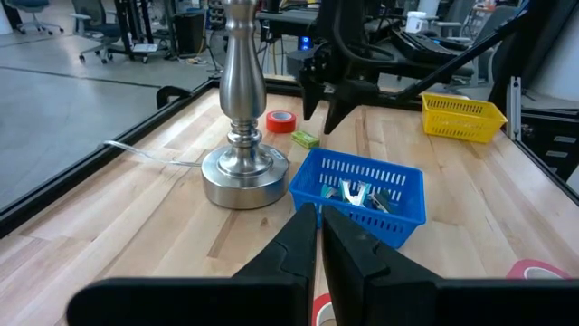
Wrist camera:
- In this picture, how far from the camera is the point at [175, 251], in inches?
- 12.9 in
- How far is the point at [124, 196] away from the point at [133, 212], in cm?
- 4.0 cm
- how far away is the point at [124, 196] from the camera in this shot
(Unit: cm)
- 39.8 cm
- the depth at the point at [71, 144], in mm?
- 1979 mm
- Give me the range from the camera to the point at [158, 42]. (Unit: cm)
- 396.1 cm
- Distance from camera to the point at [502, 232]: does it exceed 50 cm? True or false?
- False
